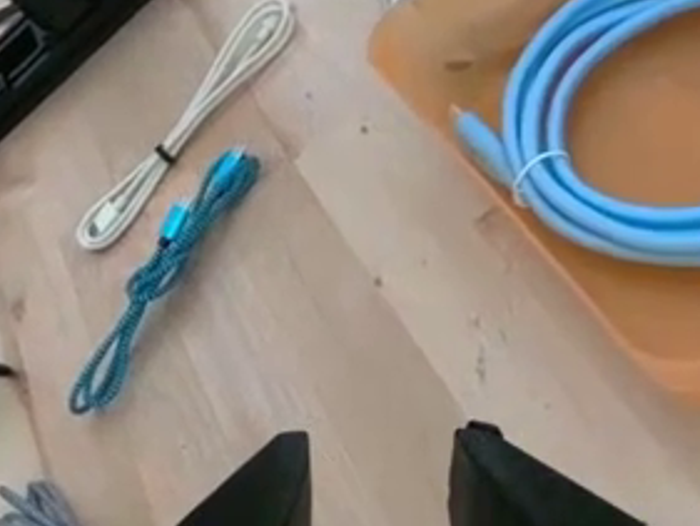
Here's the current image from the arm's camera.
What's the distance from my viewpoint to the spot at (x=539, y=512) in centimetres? 7.8cm
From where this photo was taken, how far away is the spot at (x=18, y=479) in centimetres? 39.5cm
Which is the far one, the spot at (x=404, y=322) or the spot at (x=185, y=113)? The spot at (x=185, y=113)
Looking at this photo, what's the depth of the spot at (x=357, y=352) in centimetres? 33.6cm
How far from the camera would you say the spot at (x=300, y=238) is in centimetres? 38.0cm
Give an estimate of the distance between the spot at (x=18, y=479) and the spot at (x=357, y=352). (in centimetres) 19.6cm
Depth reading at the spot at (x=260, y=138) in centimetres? 42.6cm
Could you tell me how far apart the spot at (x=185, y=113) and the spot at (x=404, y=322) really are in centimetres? 19.9cm
